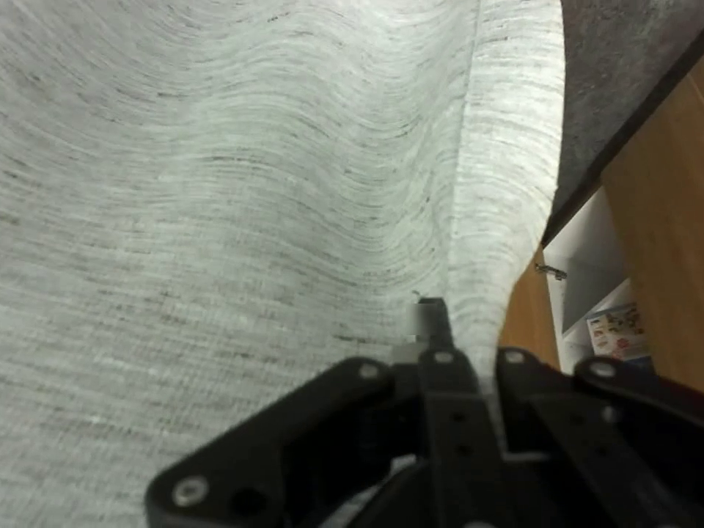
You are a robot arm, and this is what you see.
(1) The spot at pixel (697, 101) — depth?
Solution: 134 cm.
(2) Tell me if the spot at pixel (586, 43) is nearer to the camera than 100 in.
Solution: Yep.
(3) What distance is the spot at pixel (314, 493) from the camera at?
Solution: 11 cm.
